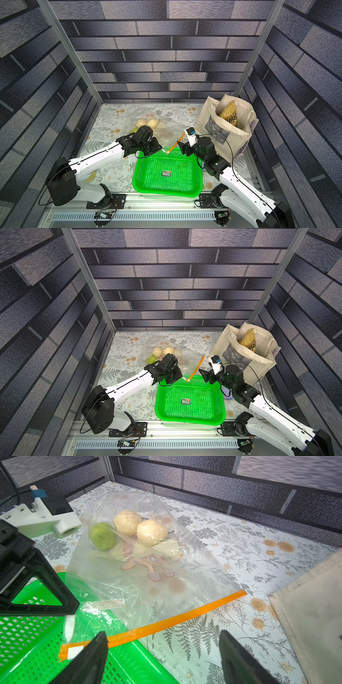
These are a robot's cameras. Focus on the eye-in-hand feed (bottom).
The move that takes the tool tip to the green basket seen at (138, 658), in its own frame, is 29 millimeters left, 99 millimeters down and 45 millimeters forward.
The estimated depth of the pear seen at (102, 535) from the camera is 383 millimeters.
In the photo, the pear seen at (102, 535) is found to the left of the gripper.
